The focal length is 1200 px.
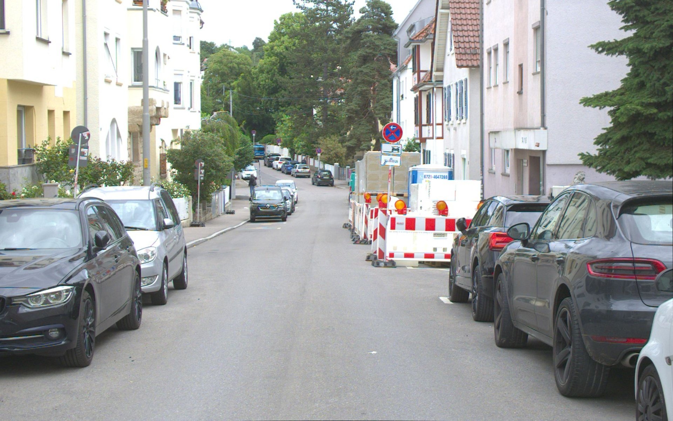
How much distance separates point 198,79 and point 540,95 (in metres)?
31.4

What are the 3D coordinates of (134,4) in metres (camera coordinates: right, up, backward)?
(-7.74, 7.78, -46.61)

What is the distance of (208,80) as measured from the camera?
66836 mm

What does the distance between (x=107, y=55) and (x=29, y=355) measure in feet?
109

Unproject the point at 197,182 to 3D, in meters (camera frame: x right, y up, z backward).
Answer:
(-6.36, 1.11, -55.85)

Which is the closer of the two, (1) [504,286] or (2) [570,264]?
(2) [570,264]

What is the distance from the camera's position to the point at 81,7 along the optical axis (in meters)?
37.1

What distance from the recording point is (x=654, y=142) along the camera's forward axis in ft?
75.0

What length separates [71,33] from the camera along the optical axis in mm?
35741

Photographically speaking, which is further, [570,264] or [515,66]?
[515,66]

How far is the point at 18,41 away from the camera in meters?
29.6

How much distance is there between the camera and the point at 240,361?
1060 centimetres

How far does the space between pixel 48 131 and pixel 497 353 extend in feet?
77.4

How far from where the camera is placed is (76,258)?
35.2 feet

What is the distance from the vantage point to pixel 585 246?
365 inches

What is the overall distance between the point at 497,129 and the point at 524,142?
27.1 feet

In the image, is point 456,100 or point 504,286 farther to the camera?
point 456,100

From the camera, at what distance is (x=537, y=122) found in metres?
33.4

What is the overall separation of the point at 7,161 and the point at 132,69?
17036 mm

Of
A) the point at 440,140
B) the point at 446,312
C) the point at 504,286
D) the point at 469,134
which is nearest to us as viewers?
the point at 504,286

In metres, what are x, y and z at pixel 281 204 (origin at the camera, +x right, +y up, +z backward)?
(-2.60, 0.10, -59.49)

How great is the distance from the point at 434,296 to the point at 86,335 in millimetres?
8681

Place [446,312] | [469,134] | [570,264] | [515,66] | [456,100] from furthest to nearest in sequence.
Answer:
[456,100]
[469,134]
[515,66]
[446,312]
[570,264]
